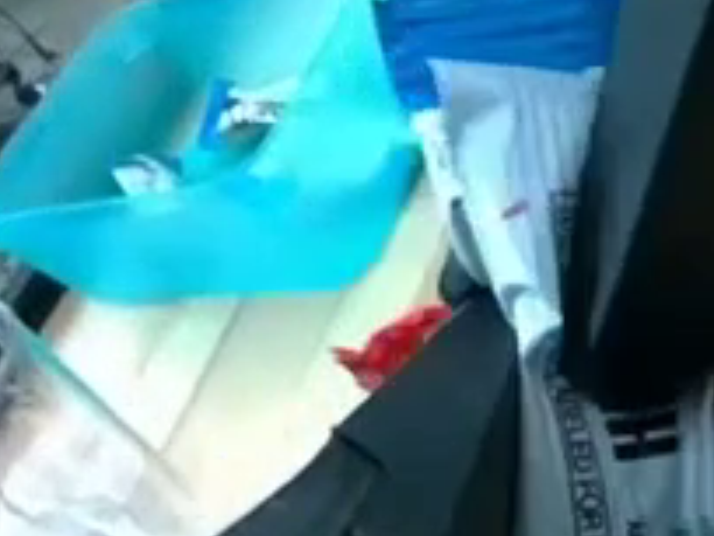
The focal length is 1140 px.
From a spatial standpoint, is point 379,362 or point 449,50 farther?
point 379,362

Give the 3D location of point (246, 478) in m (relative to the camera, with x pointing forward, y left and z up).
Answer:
(0.371, 0.033, -0.065)

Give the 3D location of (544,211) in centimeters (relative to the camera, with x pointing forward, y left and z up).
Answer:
(9.5, -1.6, 0.5)

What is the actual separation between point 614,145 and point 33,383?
0.231 meters

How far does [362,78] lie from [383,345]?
0.353 ft

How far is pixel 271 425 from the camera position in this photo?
380 mm

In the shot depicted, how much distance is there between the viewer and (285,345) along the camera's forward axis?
404mm

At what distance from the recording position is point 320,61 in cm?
37.5

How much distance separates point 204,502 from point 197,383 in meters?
0.055

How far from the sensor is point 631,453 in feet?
0.303

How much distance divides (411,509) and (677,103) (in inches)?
1.51

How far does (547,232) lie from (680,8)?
2.2cm

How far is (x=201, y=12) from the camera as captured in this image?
19.68 inches

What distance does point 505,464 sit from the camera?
0.084 metres

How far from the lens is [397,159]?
0.406m

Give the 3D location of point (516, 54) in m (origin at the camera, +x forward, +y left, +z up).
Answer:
(0.098, -0.014, 0.019)

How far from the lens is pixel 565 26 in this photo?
9.6 centimetres

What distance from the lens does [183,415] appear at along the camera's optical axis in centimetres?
41.5

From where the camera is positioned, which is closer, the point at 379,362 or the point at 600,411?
the point at 600,411

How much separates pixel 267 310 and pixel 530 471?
1.096ft
